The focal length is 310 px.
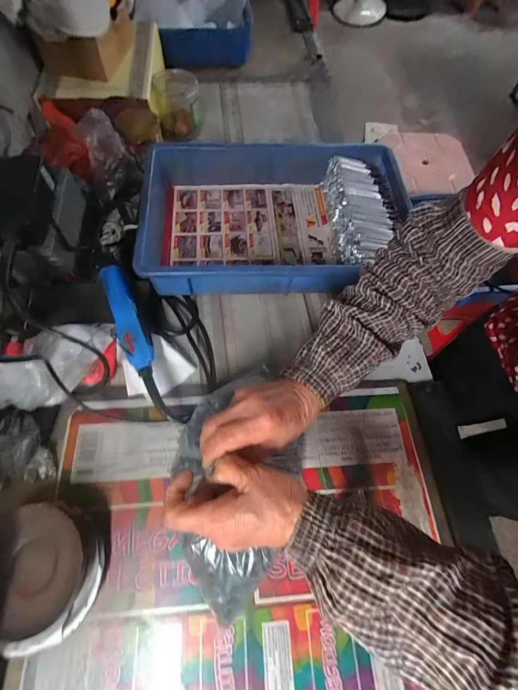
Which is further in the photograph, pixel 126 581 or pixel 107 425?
pixel 107 425

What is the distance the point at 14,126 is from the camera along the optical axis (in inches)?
18.64

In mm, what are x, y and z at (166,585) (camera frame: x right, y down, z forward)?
(-104, 270, 346)

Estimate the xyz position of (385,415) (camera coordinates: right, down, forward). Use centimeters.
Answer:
(17.9, 9.9, 43.9)

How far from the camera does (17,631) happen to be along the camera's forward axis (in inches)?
11.60

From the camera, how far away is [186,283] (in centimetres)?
44.5

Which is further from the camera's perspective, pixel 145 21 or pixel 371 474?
pixel 145 21

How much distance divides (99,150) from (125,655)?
0.69 meters

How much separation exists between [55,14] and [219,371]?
0.62 metres

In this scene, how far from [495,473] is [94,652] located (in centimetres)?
62.1

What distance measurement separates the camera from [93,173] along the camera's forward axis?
1.801ft

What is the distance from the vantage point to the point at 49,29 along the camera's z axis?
1.713ft

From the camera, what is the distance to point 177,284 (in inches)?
17.61

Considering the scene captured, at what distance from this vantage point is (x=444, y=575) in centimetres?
20.6

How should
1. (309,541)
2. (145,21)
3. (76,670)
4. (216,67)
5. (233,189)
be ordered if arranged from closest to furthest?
(309,541), (76,670), (233,189), (145,21), (216,67)

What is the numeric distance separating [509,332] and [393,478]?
251mm

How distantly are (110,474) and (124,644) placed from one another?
0.562 ft

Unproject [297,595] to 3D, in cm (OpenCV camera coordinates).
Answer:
(4.3, 28.2, 34.8)

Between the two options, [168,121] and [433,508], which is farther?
[168,121]

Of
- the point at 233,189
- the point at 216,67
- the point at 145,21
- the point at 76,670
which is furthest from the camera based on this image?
the point at 216,67

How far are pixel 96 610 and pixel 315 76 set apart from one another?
114.4 cm

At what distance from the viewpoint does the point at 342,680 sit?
1.054 ft

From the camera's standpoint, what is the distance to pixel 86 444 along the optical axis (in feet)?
1.32
